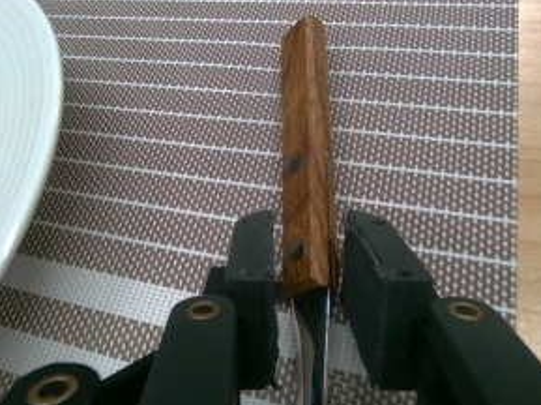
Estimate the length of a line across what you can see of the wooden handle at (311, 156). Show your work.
Physical size ≈ 1.3 cm
Opposite edges: (284, 156), (331, 156)
Apparent size = 331 - 284 = 47 px
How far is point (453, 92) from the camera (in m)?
0.134
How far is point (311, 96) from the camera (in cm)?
11.1
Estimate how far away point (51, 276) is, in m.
0.128
